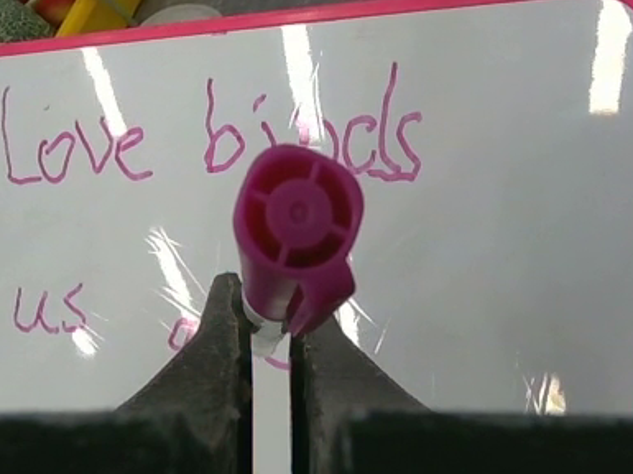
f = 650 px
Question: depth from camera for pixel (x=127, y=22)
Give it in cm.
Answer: Approximately 57.3 cm

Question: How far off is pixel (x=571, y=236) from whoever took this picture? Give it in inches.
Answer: Approximately 8.1 in

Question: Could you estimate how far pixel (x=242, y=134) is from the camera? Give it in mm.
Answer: Approximately 250 mm

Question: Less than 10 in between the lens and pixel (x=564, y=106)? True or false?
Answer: True

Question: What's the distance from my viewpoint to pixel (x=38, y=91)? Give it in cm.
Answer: Approximately 29.2 cm

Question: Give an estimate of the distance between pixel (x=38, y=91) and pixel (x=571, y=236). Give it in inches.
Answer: Approximately 9.3 in

